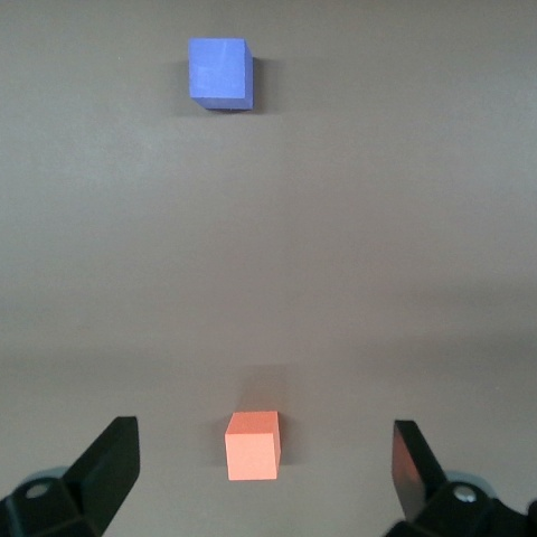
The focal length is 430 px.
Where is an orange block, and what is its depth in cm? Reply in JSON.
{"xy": [252, 444], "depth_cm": 53.0}
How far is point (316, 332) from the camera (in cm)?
56.1
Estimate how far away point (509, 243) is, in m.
0.533
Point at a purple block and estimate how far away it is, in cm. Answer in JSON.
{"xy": [217, 74], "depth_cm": 45.3}
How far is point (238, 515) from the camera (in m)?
0.612
